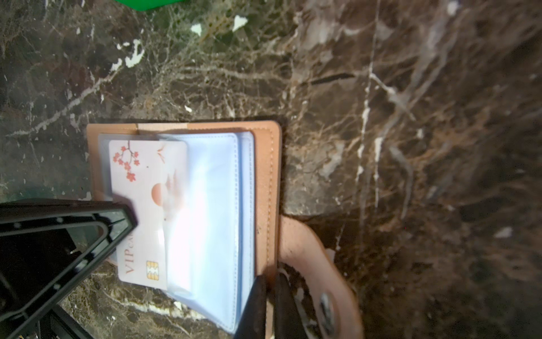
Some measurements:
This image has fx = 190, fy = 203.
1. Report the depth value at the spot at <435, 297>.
0.069 m.
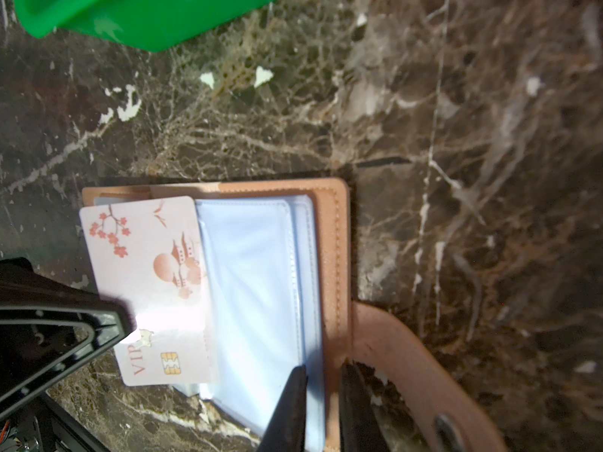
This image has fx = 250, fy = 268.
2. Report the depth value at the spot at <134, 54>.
0.132 m.
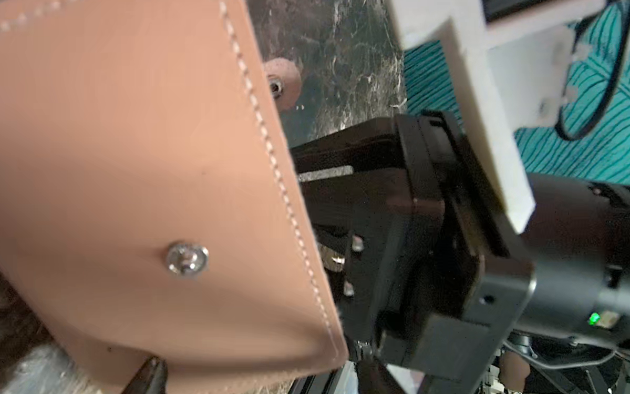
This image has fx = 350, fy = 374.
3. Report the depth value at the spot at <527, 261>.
0.104 m.
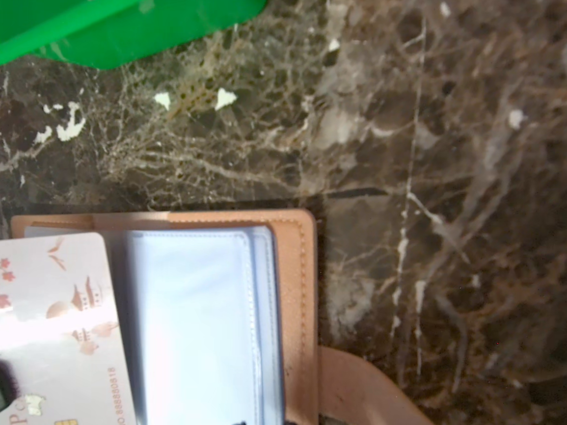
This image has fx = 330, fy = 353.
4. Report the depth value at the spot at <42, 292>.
0.112 m.
